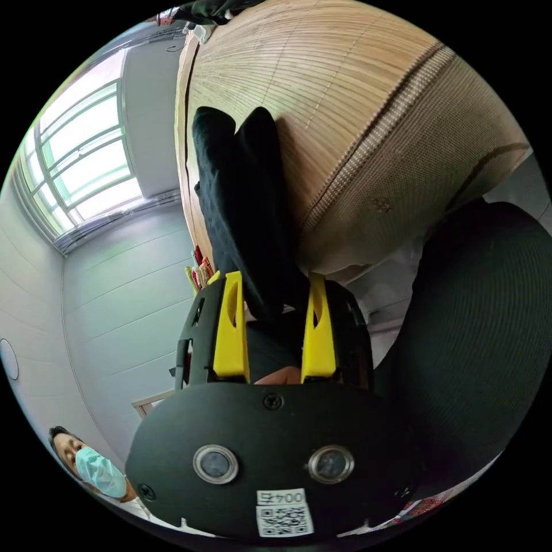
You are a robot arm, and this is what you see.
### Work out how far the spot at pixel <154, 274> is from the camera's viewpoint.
194.0 centimeters

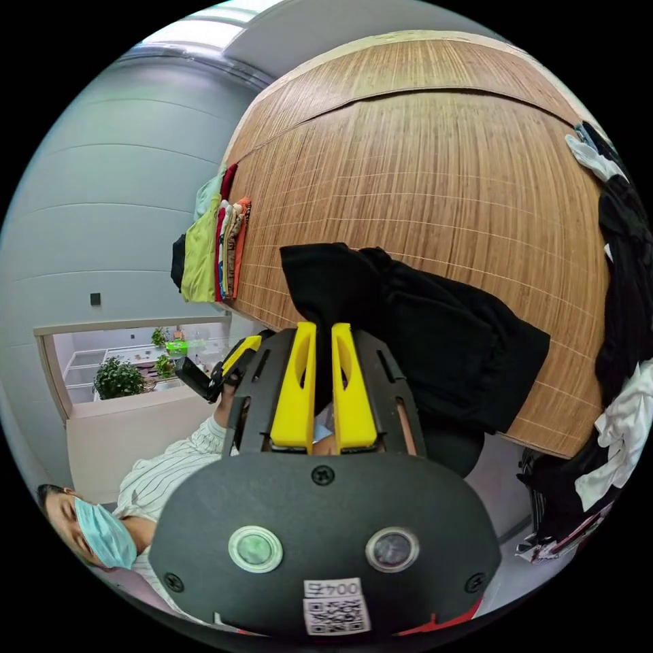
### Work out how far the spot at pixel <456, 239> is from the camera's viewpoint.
26.0 centimeters

